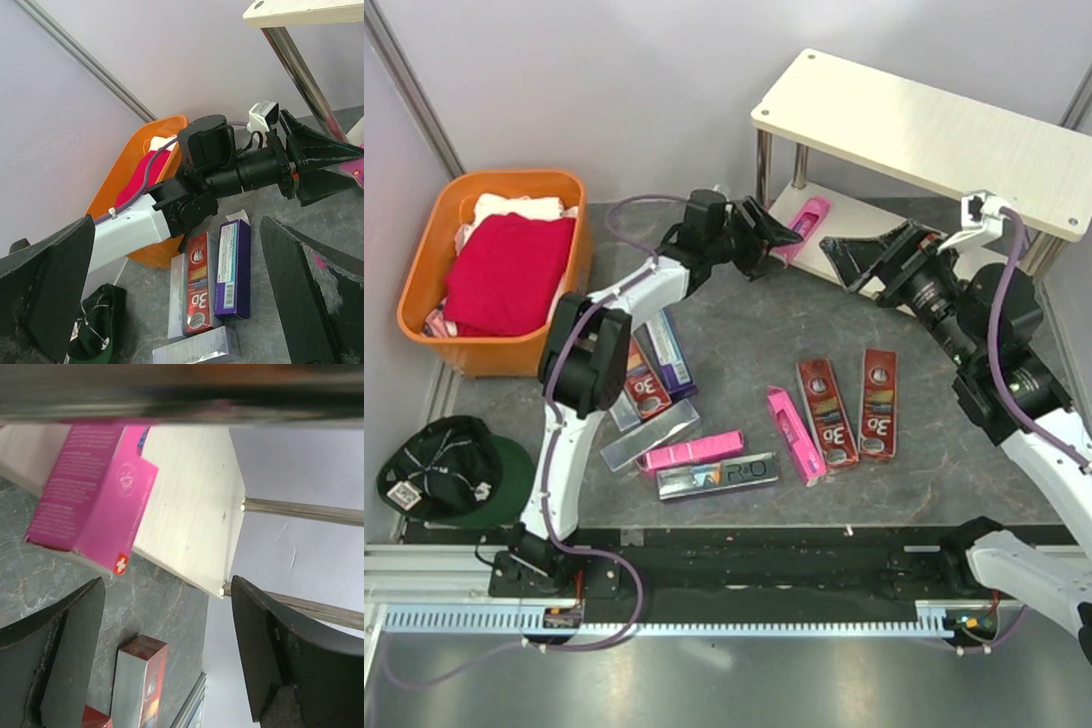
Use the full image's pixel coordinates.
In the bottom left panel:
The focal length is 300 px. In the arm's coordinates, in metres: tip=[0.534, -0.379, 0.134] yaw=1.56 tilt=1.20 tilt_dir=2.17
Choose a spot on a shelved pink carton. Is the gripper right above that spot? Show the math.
Shelved pink carton: pixel (94, 489)
Where the gripper would land: (8, 551)
Offset right in the picture: about -0.024 m, after correcting for the viewing angle (in raw pixels, the point is right of the landing spot)
Offset up in the picture: about 0.049 m
Picture right, in the arm's axes = (cos(yaw), sin(yaw)) = (cos(1.56), sin(1.56)) = (0.011, 1.000)
Picture up, in the arm's axes = (-sin(yaw), cos(yaw)) = (-1.000, 0.011)
Move = offset right * picture right + offset up * picture up = -0.024 * (0.011, 1.000) + 0.049 * (-1.000, 0.011) = (-0.049, -0.023) m
Goal = tip + move = (0.534, -0.379) + (-0.049, -0.023) = (0.485, -0.402) m
Length of the move = sqrt((-0.049)^2 + (-0.023)^2) = 0.054 m
Lined up (within 0.02 m)? 0.054 >= 0.02, so no
